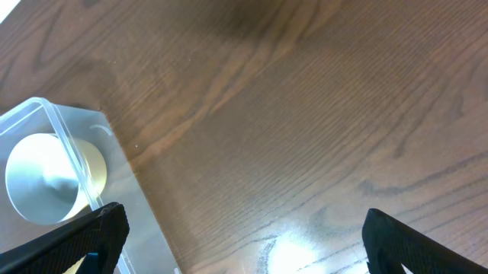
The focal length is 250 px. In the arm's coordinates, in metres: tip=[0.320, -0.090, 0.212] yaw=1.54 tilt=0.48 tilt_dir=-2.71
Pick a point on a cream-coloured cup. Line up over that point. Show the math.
Cream-coloured cup: pixel (46, 193)
Where the gripper would land: (281, 163)
Error right in the image ≈ -0.335 m
Error up in the image ≈ -0.052 m
Image right, in the arm's axes = (cos(yaw), sin(yaw)) = (cos(1.54), sin(1.54)) = (0.031, 1.000)
Image up, in the arm's axes = (-sin(yaw), cos(yaw)) = (-1.000, 0.031)
Move = error right * image right + error up * image up = -0.335 * (0.031, 1.000) + (-0.052) * (-1.000, 0.031) = (0.042, -0.337) m
Target = tip + move = (0.320, -0.090) + (0.042, -0.337) = (0.362, -0.427) m
Length of the move = sqrt(0.042^2 + (-0.337)^2) = 0.340 m
Lined up before moving (within 0.02 m)? 0.340 >= 0.02, so no
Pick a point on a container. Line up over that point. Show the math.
Container: pixel (38, 116)
Where the gripper would land: (281, 163)
Error right in the image ≈ -0.293 m
Error up in the image ≈ 0.056 m
Image right, in the arm's axes = (cos(yaw), sin(yaw)) = (cos(1.54), sin(1.54)) = (0.031, 1.000)
Image up, in the arm's axes = (-sin(yaw), cos(yaw)) = (-1.000, 0.031)
Move = error right * image right + error up * image up = -0.293 * (0.031, 1.000) + 0.056 * (-1.000, 0.031) = (-0.065, -0.291) m
Target = tip + move = (0.320, -0.090) + (-0.065, -0.291) = (0.255, -0.381) m
Length of the move = sqrt((-0.065)^2 + (-0.291)^2) = 0.298 m
Lined up before moving (within 0.02 m)? 0.298 >= 0.02, so no
